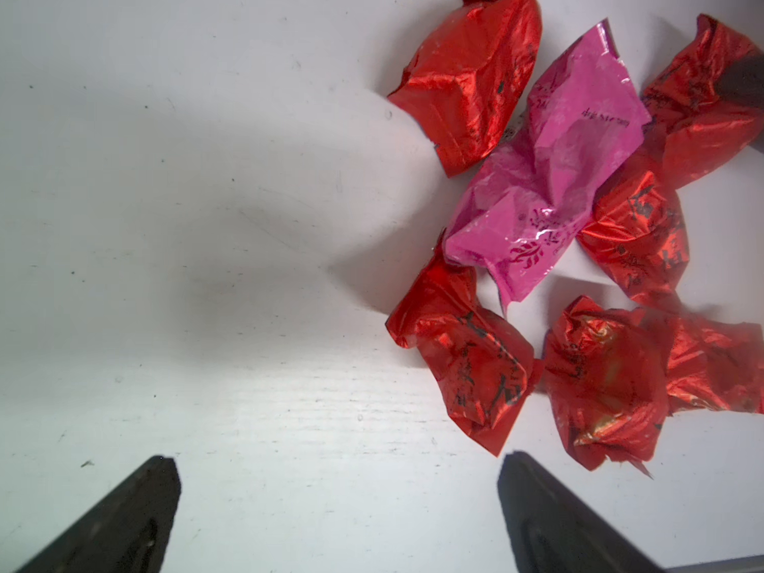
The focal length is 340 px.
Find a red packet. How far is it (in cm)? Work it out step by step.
Position in the image: (477, 355)
Opposite edges: (432, 372), (504, 319)
Apparent span = √((504 - 432)² + (372 - 319)²) = 89 px
Physical span ≈ 4.2 cm
Distance from the camera = focal length × physical span / apparent span = 340 × 4.2 / 89 = 16.0 cm
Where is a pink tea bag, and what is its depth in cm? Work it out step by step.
Position in the image: (521, 215)
Opposite edges: (481, 266), (622, 63)
Apparent span = √((622 - 481)² + (266 - 63)²) = 247 px
Physical span ≈ 11.3 cm
Distance from the camera = focal length × physical span / apparent span = 340 × 11.3 / 247 = 15.6 cm
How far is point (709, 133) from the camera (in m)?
0.18
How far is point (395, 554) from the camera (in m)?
0.18
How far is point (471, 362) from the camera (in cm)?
15.1
